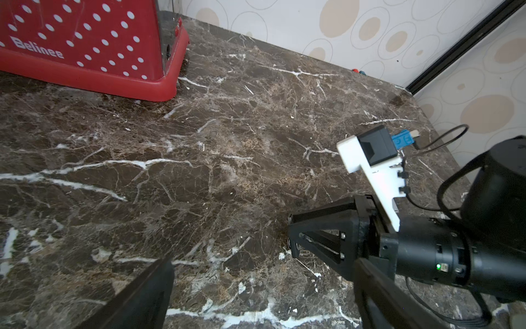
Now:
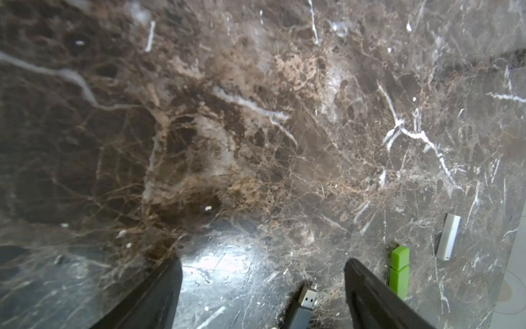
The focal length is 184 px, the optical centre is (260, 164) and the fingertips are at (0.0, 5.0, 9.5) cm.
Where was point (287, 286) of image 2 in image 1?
[279, 228]
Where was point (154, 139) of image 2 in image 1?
[209, 173]
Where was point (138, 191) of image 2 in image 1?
[207, 189]
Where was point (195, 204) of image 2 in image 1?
[226, 192]
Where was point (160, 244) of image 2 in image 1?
[217, 207]
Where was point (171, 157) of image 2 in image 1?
[215, 177]
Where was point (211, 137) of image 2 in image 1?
[226, 169]
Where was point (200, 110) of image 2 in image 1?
[221, 162]
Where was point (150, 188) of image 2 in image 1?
[210, 188]
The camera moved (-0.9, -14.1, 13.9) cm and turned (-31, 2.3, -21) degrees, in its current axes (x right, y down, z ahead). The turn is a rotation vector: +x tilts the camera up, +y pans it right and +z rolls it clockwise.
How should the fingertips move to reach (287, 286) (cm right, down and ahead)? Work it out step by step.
Match in image 1: (279, 228)
Lens distortion: small
Corrected for the turn = (279, 228) rotated by (31, -2.3, 21) degrees = (266, 129)
Shift in y = 129 − 286 = -157 px
Pixels from centre = 129 − 164 = -35 px
Depth = (focal length × move down − pixels from centre × move ahead) / shift = (184 × (-14.1) − (-35) × 13.9) / (-157) = (-2594.4 − (-486.5)) / (-157) = -2107.9 / (-157) = 13.4 cm
Right of the camera ≈ 1.9 cm
Down from the camera ≈ 8.3 cm
Offset = (right, down, depth) − fingertips = (1.9, 8.3, 13.4) − (0.0, 5.0, 9.5) = (1.9, 3.3, 3.9) cm
Would closing now pinch that exact spot? no
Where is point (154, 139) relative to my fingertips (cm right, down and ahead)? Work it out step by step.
Match in image 1: (209, 173)
Lens distortion: small
Corrected for the turn = (209, 173) rotated by (31, -2.3, 21) degrees = (213, 41)
Shift in y = 41 − 139 = -98 px
Pixels from centre = 41 − 164 = -123 px
Depth = (focal length × move down − pixels from centre × move ahead) / shift = (184 × (-14.1) − (-123) × 13.9) / (-98) = (-2594.4 − (-1709.7)) / (-98) = -884.7 / (-98) = 9.0 cm
Right of the camera = (x − centre x) × depth / focal length = (154 − 260) × 9.0 / 184 = -5.2 cm
Down from the camera = (y − centre y) × depth / focal length = (139 − 164) × 9.0 / 184 = -1.2 cm
Offset = (right, down, depth) − fingertips = (-5.2, -1.2, 9.0) − (0.0, 5.0, 9.5) = (-5.2, -6.2, -0.5) cm
Would closing now pinch that exact spot? no
